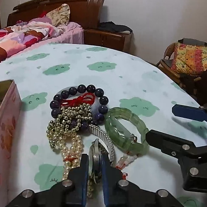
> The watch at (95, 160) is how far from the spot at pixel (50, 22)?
about 176.6 cm
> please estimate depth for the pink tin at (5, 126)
about 12.3 cm
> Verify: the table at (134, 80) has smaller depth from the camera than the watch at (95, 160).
no
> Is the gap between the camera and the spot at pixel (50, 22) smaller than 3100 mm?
yes
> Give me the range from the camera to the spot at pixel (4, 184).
about 8.5 cm
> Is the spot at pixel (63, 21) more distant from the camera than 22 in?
yes
